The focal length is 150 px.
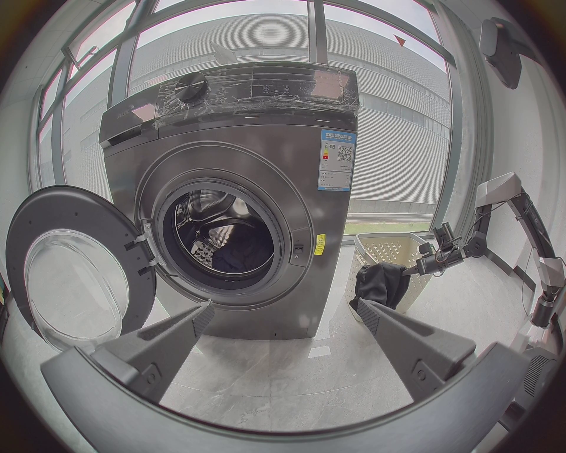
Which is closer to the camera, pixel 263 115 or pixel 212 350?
pixel 263 115

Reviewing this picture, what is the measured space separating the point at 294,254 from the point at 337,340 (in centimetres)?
49.9

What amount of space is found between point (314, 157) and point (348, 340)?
702mm

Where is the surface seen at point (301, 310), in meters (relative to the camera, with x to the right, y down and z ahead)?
(0.059, 0.265, 0.445)

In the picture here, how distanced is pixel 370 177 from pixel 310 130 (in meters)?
1.068

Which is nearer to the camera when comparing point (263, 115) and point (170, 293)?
point (263, 115)

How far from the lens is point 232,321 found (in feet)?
1.530

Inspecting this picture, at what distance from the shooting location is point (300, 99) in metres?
0.207

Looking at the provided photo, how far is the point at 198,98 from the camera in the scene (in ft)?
0.645

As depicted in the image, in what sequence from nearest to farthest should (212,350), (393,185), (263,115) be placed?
(263,115)
(212,350)
(393,185)

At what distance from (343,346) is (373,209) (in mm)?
1067

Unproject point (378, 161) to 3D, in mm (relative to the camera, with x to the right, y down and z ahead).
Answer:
(740, -489, 1015)

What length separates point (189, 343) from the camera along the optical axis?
0.064 metres

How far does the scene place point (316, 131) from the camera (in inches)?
9.35

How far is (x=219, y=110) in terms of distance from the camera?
210 mm

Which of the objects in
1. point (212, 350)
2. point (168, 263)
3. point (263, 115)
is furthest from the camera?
point (212, 350)

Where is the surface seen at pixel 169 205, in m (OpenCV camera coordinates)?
(-0.248, -0.044, 0.290)

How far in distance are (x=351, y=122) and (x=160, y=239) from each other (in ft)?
1.609

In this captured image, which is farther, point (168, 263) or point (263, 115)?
point (168, 263)

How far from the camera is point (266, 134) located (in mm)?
238

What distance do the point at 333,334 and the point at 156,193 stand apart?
792 mm

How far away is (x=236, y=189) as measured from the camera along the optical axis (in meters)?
0.281

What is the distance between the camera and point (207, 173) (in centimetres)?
27.2
